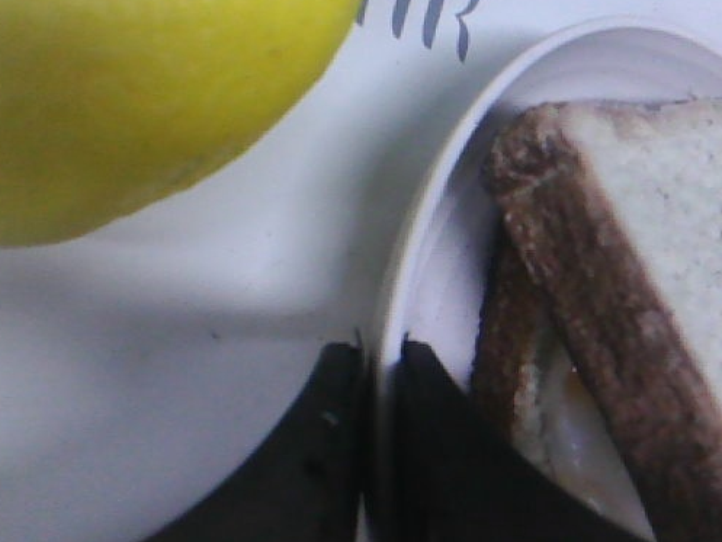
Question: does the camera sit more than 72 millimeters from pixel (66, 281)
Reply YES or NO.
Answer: YES

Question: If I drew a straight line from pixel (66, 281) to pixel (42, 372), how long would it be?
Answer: Somewhere around 16 millimeters.

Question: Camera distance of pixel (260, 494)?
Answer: Looks like 75 millimeters.

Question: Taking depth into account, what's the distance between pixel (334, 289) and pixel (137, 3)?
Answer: approx 85 millimeters

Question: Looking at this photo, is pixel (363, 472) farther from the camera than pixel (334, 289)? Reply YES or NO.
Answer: NO

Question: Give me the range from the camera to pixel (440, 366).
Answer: 108 millimeters from the camera.

